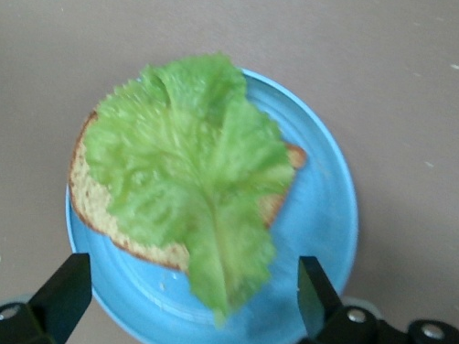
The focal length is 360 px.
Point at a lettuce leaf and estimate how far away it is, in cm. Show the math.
Position in the image: (186, 156)
Opposite edges: (133, 81), (267, 279)
Size in the image = √((267 - 133)² + (279 - 81)²) = 239 px
Real size ≈ 14.9 cm
Depth = focal length · real size / size in the image = 360 · 14.9 / 239 = 22.4 cm
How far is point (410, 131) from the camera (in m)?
0.223
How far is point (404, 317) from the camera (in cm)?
22.3
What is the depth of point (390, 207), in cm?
22.5
